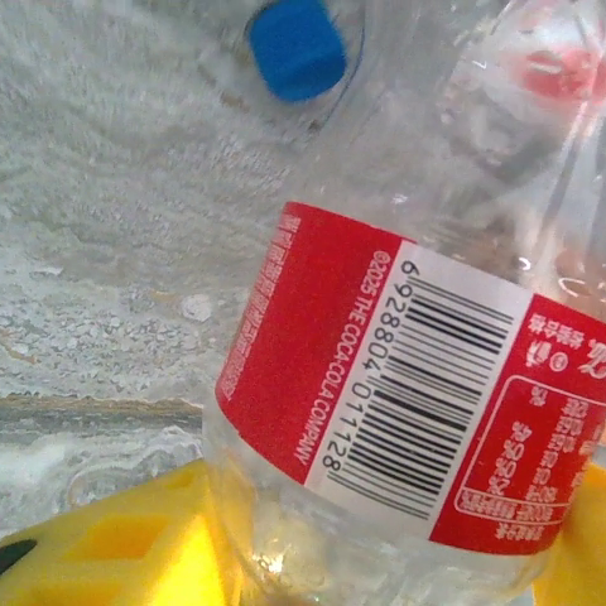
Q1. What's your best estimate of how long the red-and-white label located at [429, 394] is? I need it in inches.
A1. I'd guess 2.3in.

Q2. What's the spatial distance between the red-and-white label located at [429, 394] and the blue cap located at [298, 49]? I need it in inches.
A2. I'd say 5.4in.

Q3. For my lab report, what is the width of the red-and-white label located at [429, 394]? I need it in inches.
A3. The red-and-white label located at [429, 394]: about 1.4in.

